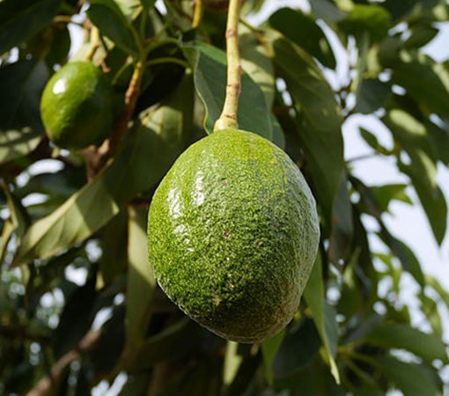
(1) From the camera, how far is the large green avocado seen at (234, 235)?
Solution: ~51.9 cm.
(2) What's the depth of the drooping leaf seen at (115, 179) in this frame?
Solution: ~79.4 cm.
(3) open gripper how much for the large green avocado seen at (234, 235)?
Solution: ~8.1 cm.
